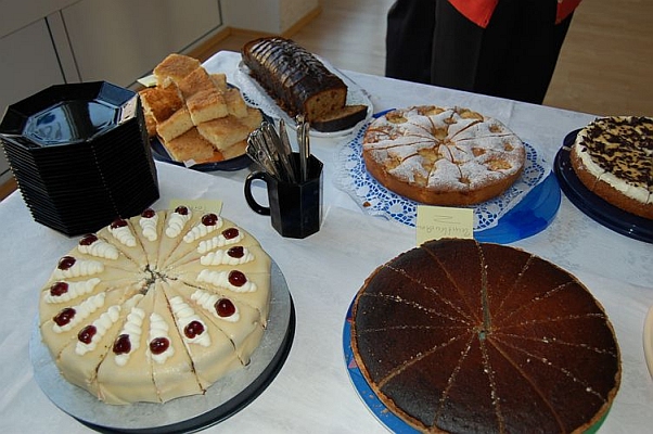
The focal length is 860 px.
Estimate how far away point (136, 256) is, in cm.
103.7
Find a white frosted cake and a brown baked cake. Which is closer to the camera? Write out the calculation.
White frosted cake: pixel (156, 306), depth: about 97.4 cm
Brown baked cake: pixel (443, 155), depth: about 129.5 cm
Compare the depths: 97.4 < 129.5
Closer: white frosted cake
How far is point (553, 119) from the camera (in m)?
1.46
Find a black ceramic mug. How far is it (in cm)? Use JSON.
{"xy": [291, 200], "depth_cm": 112.8}
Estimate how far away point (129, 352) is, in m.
0.93
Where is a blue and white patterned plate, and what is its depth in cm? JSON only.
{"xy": [484, 213], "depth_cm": 121.6}
